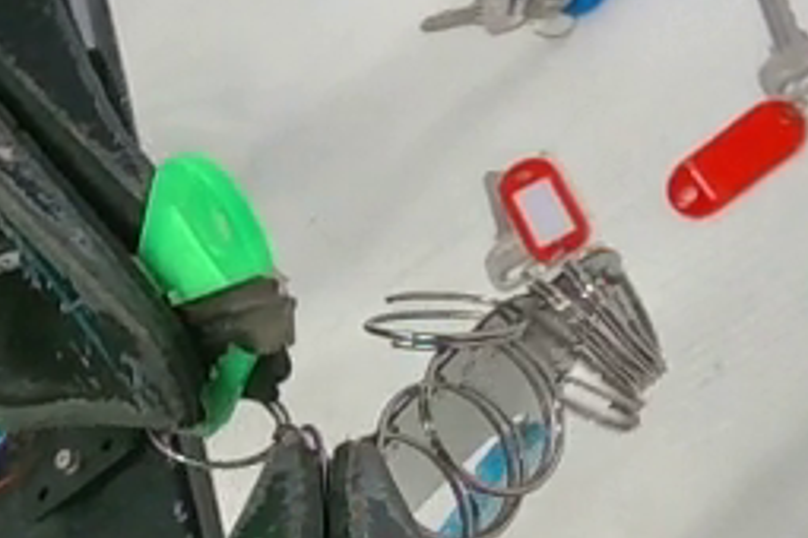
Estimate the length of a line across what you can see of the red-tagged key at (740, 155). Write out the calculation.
Physical span ~ 4.7 cm
Opposite edges: (676, 204), (800, 111)
Apparent span = sqrt((800 - 676)**2 + (204 - 111)**2) = 155 px
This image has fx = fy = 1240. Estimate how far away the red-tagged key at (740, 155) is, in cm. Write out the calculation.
Distance from the camera = focal length * physical span / apparent span = 1240 * 4.7 / 155 = 37.6 cm
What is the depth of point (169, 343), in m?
0.145
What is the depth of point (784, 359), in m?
0.357
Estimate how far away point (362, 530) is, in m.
0.111
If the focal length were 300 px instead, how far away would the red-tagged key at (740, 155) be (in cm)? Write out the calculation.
Distance from the camera = focal length * physical span / apparent span = 300 * 4.7 / 155 = 9.1 cm
